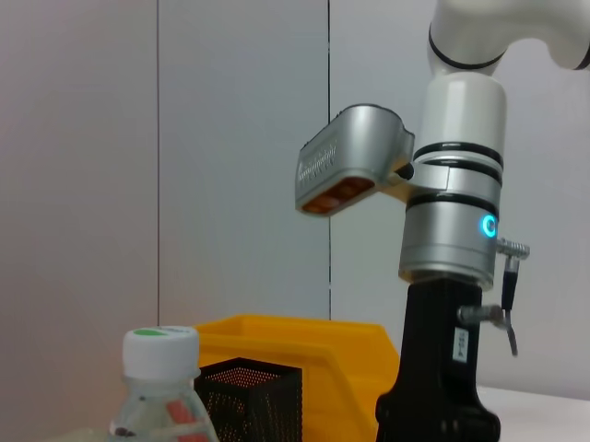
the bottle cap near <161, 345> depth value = 23.7 cm
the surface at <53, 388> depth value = 52.7 cm
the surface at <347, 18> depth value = 97.5 cm
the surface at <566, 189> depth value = 81.0 cm
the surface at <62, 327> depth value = 53.6 cm
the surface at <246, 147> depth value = 78.7 cm
